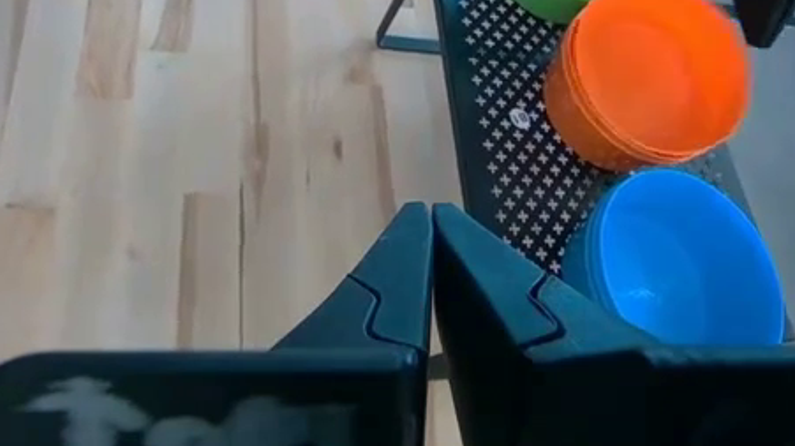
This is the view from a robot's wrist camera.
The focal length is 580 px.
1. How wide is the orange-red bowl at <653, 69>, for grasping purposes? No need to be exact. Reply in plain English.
12 centimetres wide.
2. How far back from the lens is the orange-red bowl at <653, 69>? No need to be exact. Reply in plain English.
Close to 41 centimetres.
